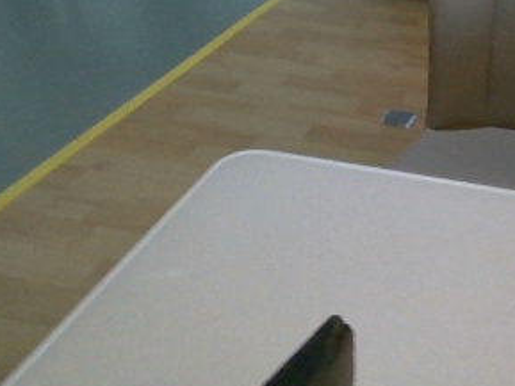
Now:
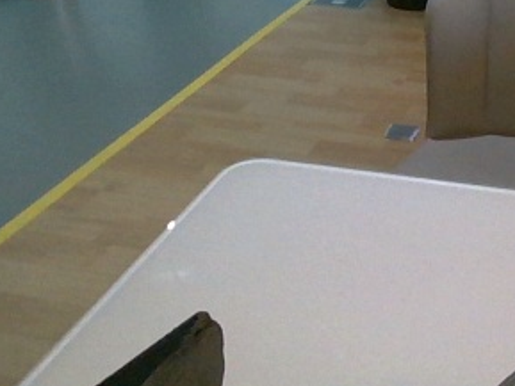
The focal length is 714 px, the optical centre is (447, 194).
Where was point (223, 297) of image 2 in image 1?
[217, 299]
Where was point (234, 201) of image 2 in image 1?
[230, 195]
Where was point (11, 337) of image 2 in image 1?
out of view
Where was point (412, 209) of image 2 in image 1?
[417, 208]
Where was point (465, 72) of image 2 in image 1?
[468, 61]
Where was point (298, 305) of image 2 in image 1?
[297, 309]
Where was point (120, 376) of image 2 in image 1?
on the gripper
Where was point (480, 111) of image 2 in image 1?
[482, 102]
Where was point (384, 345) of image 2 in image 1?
[387, 357]
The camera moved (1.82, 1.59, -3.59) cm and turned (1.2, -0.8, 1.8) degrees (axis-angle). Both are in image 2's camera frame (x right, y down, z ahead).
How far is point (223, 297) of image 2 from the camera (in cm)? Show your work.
In image 1: (217, 299)
Lens distortion: small
With the camera's turn undone = (217, 299) rotated by (-1.2, 0.8, -1.8) degrees = (231, 321)
Shift in y = 321 - 297 = 24 px
Pixels from centre = 321 - 194 = 127 px
Depth = (focal length * move down - pixels from centre * move ahead) / shift = (714 * 1.59 - 127 * (-3.59)) / 24 = (1135.26 - (-455.93)) / 24 = 1591.19 / 24 = 66.3 cm
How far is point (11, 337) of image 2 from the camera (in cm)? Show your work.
In image 1: out of view, so can't triangulate
Estimated depth ~ 168.7 cm
